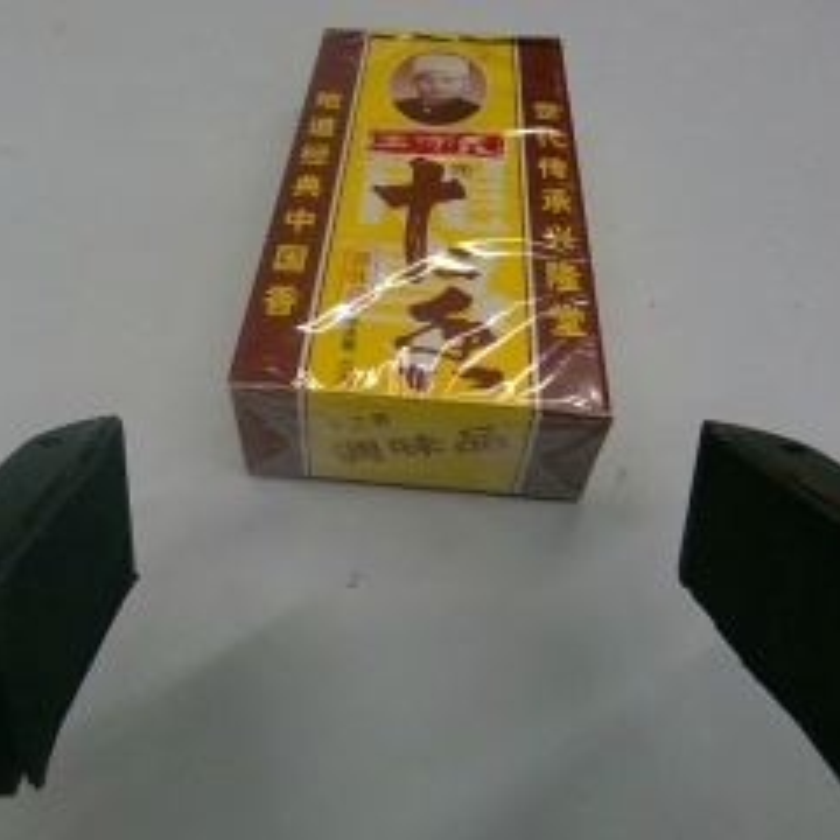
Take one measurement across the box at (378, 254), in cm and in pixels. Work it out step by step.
True span ≈ 5.8 cm
Endpoints: (264, 245), (588, 271)
Apparent span = √((588 - 264)² + (271 - 245)²) = 325 px
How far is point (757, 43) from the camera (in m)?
0.227
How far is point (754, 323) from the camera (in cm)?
15.7
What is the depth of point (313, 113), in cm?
16.4
